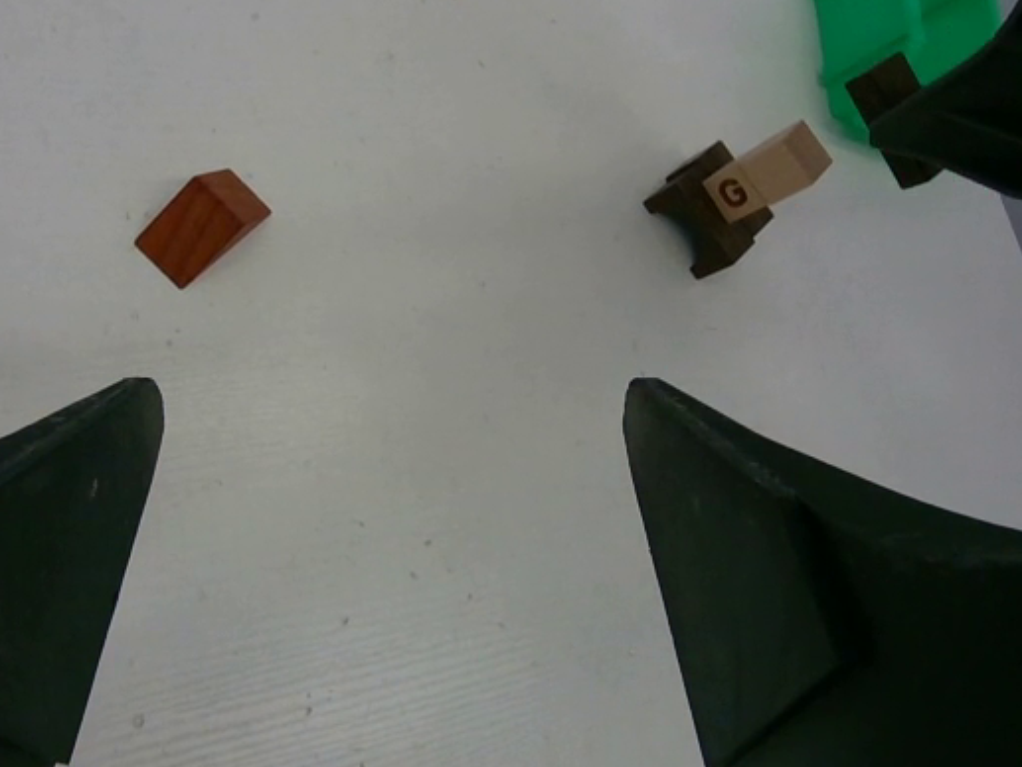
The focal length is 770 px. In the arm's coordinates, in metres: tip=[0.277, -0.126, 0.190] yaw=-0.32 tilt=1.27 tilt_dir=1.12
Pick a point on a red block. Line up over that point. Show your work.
Red block: at (202, 226)
Spot straight below the gripper: (202, 539)
Offset right in the image ≈ -0.020 m
Offset up in the image ≈ 0.129 m
Image right, in the arm's axes = (cos(yaw), sin(yaw)) = (cos(-0.32), sin(-0.32)) = (0.949, -0.315)
Image up, in the arm's axes = (-sin(yaw), cos(yaw)) = (0.315, 0.949)
Move = offset right × image right + offset up × image up = -0.020 × (0.949, -0.315) + 0.129 × (0.315, 0.949) = (0.022, 0.129) m
Target = tip + move = (0.277, -0.126) + (0.022, 0.129) = (0.299, 0.003) m
Distance to move = √(0.022² + 0.129²) = 0.131 m
Lined up before moving (within 0.02 m)? 0.131 ≥ 0.02, so no
